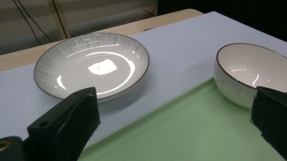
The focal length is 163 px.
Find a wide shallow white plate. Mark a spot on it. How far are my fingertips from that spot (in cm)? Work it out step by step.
Where the fingertips would meet: pixel (172, 92), depth ≈ 11.4 cm
Wide shallow white plate: pixel (91, 63), depth ≈ 30.3 cm
Ahead = object depth − fingertip depth = 30.3 − 11.4 = 18.9 cm
Right of the fingertips ≈ -13.5 cm
Down from the fingertips ≈ -4.3 cm
Straight-line distance = √(ahead² + right² + down²) = √(18.9² + (-13.5)² + (-4.3)²) = 23.6 cm
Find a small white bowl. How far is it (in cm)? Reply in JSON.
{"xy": [258, 72], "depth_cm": 27.5}
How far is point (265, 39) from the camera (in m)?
0.42
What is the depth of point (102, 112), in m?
0.23
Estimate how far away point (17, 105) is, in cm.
23.5
